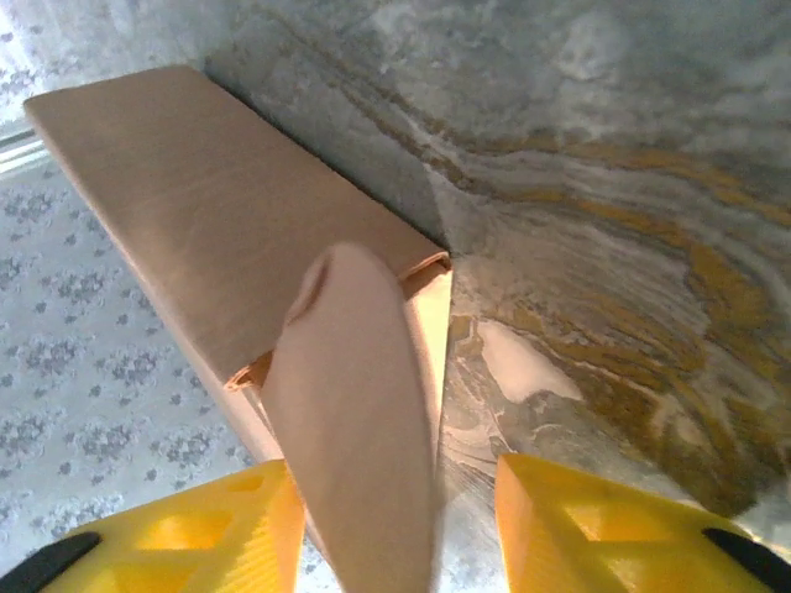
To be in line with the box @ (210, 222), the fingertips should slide 3.6 cm to the left.
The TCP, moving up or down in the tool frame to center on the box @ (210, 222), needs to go 4.6 cm up.
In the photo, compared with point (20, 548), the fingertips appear higher.
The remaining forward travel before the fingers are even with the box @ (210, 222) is 1.9 cm.
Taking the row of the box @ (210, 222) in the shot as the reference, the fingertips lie below it.
